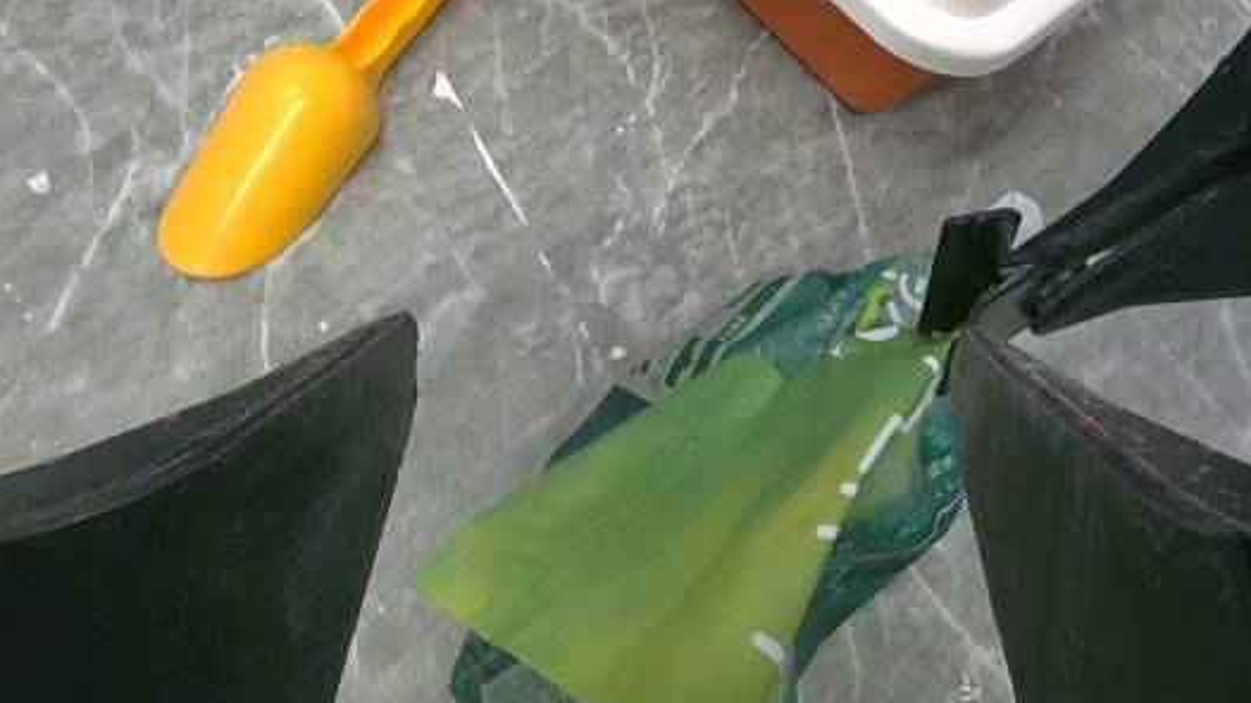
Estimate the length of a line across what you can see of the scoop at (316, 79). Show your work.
True size ≈ 5.4 cm
Edges: (277, 49), (378, 127)
Apparent size = √((378 - 277)² + (127 - 49)²) = 128 px
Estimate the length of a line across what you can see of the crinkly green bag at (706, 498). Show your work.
True size ≈ 11.8 cm
Edges: (608, 396), (832, 630)
Apparent size = √((832 - 608)² + (630 - 396)²) = 324 px
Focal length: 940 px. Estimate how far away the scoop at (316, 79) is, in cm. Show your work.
Distance = focal length × true size / apparent size = 940 × 5.4 / 128 = 39.7 cm
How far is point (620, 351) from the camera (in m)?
0.432
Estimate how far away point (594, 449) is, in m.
0.282
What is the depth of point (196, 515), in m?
0.087
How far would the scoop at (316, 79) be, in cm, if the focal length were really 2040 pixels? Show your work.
Distance = focal length × true size / apparent size = 2040 × 5.4 / 128 = 86.1 cm
